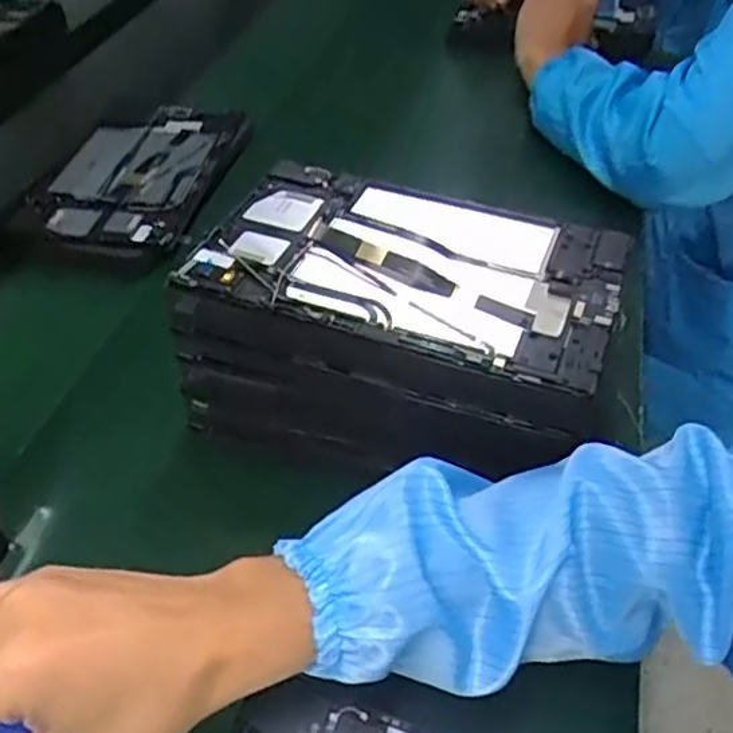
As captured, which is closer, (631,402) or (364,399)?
(364,399)

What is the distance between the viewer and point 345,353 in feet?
1.383

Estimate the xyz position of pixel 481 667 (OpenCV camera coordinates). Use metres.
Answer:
(0.051, 0.134, 0.344)

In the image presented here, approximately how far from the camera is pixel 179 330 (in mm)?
455

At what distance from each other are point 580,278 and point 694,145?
11.31 inches

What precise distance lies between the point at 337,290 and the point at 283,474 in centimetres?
12.7

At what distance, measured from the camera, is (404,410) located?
43.0 centimetres

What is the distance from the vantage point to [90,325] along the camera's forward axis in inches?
24.53

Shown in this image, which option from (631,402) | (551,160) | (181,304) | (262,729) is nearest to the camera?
(262,729)

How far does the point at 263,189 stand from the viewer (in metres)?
0.515

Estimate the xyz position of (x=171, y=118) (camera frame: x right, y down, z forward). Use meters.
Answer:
(-0.205, -0.260, 0.814)

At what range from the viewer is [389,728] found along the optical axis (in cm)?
35.8

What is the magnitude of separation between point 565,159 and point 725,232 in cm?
19.8

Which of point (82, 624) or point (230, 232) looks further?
point (230, 232)

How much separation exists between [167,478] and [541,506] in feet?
0.829

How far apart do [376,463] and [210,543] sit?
0.400 feet

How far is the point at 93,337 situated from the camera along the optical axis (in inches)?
23.97

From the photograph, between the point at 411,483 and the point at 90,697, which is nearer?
the point at 90,697

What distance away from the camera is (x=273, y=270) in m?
0.445

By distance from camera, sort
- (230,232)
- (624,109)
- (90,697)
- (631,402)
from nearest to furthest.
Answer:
(90,697) < (230,232) < (631,402) < (624,109)

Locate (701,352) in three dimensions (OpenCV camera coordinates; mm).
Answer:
(405, -17, 935)

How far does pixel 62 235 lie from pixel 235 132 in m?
0.220

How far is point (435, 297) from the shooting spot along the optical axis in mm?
436
